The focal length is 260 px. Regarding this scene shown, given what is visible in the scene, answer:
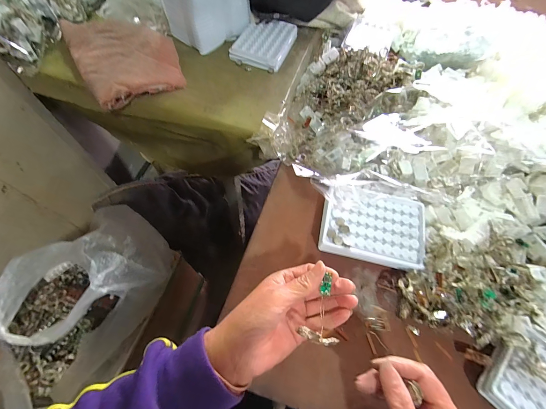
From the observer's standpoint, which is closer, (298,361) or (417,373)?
(417,373)

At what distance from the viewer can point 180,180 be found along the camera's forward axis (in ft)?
2.591

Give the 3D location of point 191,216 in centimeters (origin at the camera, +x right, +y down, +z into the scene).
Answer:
(-24.4, 3.6, 78.3)

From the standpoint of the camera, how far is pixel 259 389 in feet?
0.918

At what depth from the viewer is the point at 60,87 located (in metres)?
0.427

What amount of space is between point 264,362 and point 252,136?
0.294m

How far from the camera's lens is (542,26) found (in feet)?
2.267

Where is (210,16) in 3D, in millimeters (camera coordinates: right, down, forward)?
(-107, -319, 443)

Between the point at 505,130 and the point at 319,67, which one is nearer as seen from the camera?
the point at 505,130

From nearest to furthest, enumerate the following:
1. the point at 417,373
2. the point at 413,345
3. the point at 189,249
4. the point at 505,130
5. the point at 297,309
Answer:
1. the point at 417,373
2. the point at 297,309
3. the point at 413,345
4. the point at 505,130
5. the point at 189,249

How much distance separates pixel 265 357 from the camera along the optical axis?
231mm

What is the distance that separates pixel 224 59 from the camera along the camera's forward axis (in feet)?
1.566

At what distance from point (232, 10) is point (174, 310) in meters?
0.630

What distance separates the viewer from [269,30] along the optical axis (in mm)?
508

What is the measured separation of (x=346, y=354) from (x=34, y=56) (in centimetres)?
64.3

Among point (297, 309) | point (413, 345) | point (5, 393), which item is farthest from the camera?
point (5, 393)

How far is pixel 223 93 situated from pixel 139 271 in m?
0.309

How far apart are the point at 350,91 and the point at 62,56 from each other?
0.490 metres

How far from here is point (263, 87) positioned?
17.78 inches

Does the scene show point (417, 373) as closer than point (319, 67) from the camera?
Yes

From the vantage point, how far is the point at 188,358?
0.221 m

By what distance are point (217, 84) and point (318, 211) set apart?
0.900 feet

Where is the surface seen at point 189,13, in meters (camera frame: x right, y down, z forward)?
(-0.134, -0.309, 0.423)
